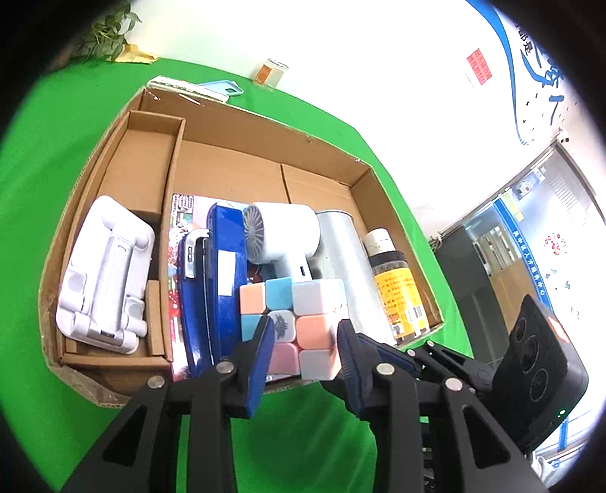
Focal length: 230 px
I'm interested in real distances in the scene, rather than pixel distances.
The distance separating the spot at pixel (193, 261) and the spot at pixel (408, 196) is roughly 64in.
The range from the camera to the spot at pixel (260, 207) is 7in.
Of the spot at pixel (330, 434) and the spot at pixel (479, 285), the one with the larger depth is the spot at pixel (479, 285).
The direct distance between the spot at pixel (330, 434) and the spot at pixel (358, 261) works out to 7in.
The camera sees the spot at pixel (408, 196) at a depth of 59in.
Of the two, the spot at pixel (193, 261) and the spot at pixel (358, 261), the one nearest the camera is the spot at pixel (193, 261).
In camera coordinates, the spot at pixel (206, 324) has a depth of 6in.
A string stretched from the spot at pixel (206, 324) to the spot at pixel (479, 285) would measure 98in.
